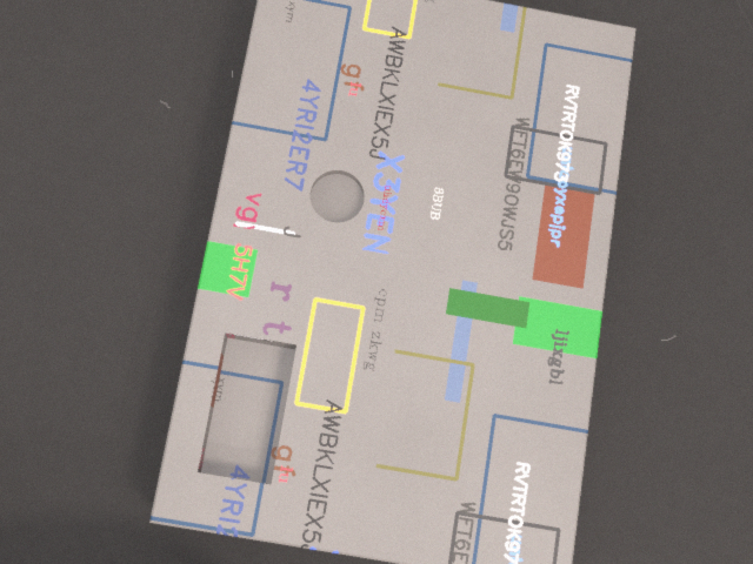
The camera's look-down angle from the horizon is 78 degrees.
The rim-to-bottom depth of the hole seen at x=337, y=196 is 3 mm.
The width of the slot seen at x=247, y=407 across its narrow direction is 18 mm.
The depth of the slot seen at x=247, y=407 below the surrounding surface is 9 mm.
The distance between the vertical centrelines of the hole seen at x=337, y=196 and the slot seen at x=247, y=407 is 59 mm.
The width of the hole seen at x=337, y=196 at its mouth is 14 mm.
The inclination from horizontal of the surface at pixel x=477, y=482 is 0 degrees.
